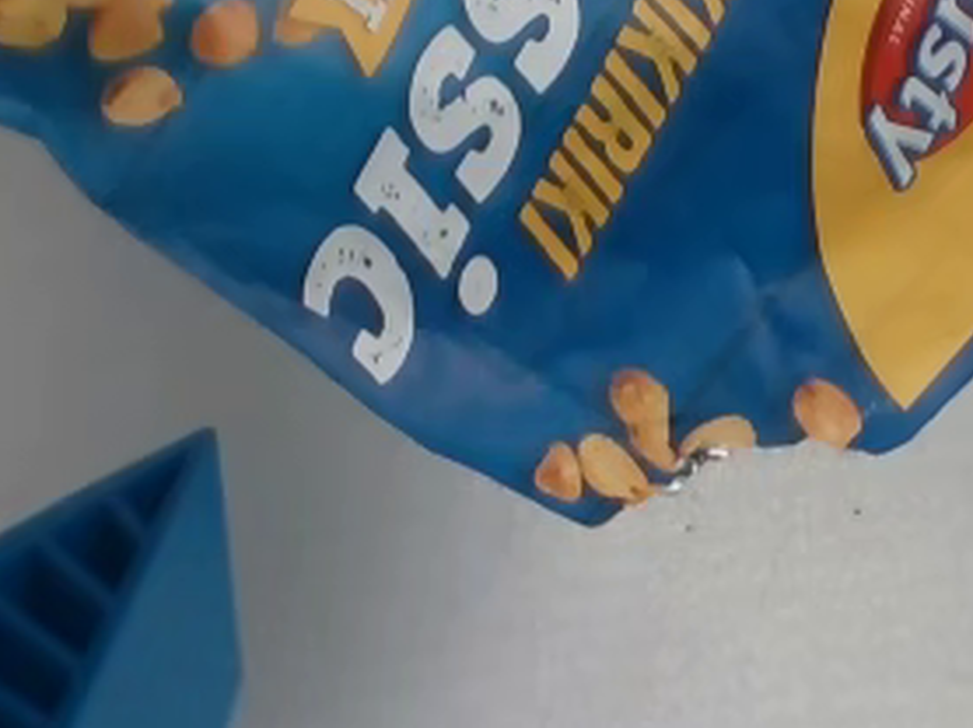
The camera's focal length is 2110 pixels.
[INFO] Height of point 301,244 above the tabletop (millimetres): 17
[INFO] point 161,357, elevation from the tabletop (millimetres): 0
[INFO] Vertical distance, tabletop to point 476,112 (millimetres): 17
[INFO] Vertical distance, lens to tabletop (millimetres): 318
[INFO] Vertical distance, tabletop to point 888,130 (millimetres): 30
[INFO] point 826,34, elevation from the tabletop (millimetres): 25
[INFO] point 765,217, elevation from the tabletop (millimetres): 30
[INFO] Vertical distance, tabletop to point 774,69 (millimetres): 25
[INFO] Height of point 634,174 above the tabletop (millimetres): 24
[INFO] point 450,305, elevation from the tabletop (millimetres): 23
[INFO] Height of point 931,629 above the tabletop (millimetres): 0
